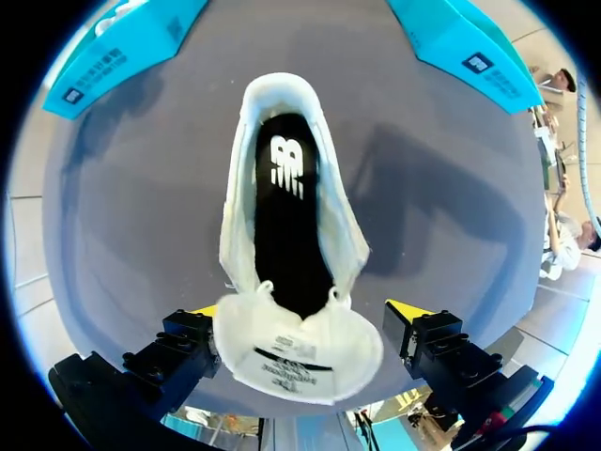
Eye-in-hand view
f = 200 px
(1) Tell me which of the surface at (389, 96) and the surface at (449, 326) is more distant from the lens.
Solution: the surface at (389, 96)
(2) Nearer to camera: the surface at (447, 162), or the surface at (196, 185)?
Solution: the surface at (196, 185)
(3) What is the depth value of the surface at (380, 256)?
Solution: 230 mm
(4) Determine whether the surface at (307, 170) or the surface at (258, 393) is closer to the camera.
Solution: the surface at (307, 170)
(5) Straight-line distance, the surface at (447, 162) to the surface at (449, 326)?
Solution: 265 mm
